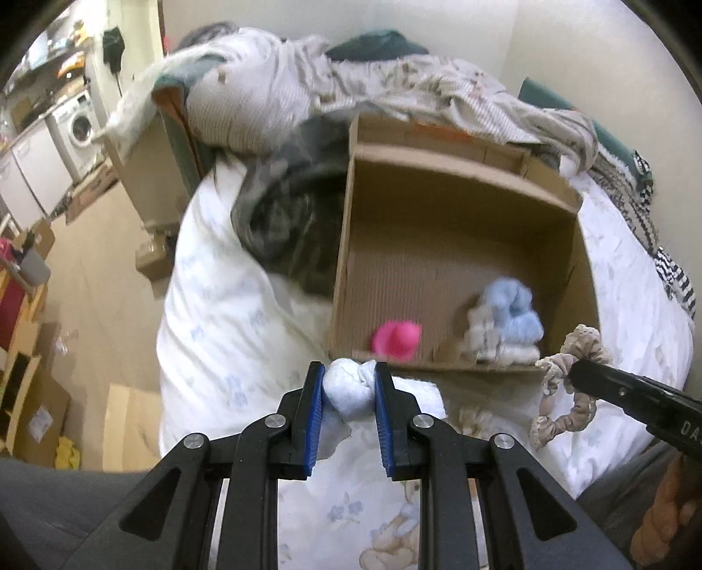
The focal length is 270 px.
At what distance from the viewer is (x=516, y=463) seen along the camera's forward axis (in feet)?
0.172

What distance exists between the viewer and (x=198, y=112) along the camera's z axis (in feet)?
1.089

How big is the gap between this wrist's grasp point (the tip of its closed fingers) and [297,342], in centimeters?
14.8

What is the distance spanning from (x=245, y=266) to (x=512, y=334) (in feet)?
1.019

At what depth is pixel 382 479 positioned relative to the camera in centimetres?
20.5

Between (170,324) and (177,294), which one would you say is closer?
(170,324)

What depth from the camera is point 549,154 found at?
0.290 metres

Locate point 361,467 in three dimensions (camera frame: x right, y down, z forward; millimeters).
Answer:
(12, 153, 211)

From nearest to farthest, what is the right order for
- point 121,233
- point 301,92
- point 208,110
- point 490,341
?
point 490,341 < point 208,110 < point 301,92 < point 121,233

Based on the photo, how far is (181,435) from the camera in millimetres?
204

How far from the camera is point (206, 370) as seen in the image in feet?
0.803

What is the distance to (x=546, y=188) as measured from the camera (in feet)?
0.954

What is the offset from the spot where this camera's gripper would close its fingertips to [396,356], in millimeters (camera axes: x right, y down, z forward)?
(47, 21, 124)

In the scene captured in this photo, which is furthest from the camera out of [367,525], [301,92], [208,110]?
[301,92]

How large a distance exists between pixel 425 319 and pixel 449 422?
0.115 metres

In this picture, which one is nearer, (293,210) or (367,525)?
(367,525)

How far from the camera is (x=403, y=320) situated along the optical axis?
28.9 centimetres

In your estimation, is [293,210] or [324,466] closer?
[324,466]

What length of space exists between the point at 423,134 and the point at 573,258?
28.1 centimetres

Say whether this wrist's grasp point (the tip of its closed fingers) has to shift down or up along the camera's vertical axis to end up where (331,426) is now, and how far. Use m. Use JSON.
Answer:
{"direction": "down", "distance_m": 0.022}

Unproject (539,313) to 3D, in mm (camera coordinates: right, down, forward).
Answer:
(255, 20, 295)

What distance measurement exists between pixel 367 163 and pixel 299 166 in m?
0.139

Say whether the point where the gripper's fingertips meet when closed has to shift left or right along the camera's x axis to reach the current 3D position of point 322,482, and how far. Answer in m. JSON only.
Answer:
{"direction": "left", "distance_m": 0.022}

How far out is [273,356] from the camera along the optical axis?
26.0 centimetres

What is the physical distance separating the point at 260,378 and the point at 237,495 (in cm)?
21.3

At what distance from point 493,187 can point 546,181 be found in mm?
163

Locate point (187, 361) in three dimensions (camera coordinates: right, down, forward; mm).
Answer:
(-172, 68, 248)
